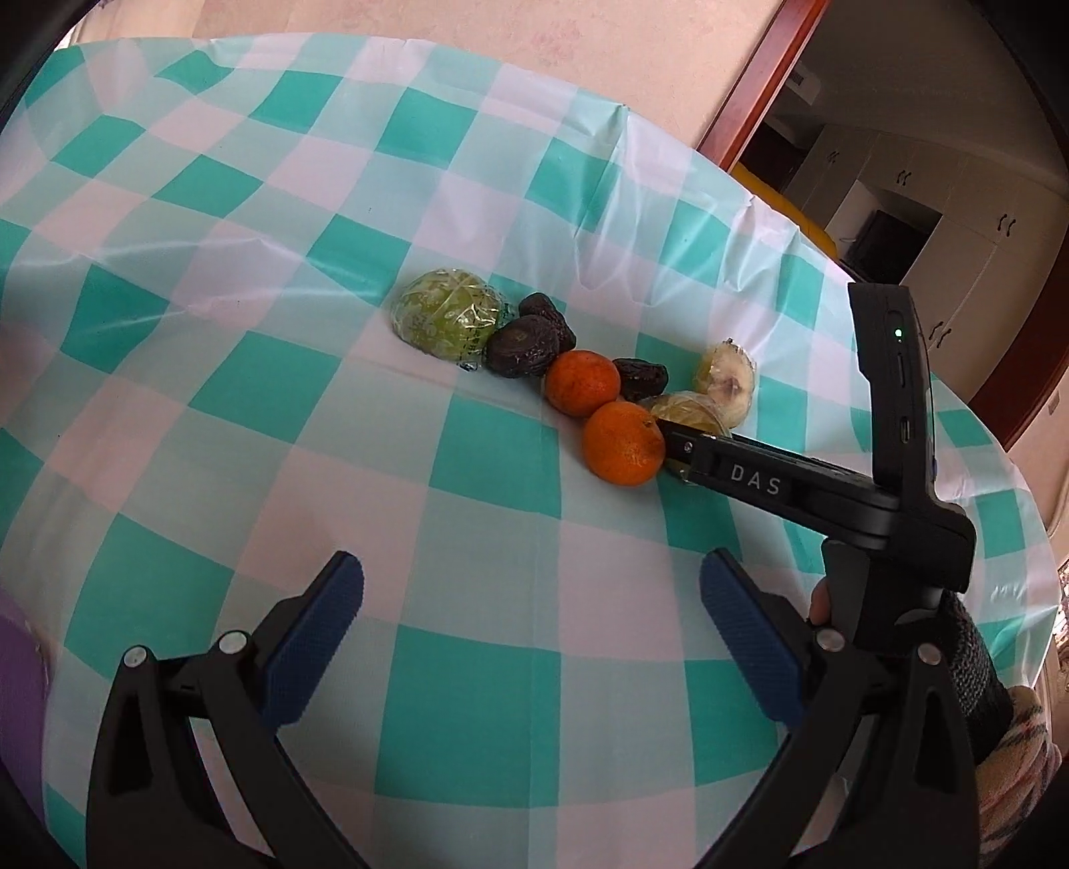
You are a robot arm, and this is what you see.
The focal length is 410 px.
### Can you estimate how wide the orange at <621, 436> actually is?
About 39 mm across.

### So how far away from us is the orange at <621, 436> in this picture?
I'd estimate 186 mm.

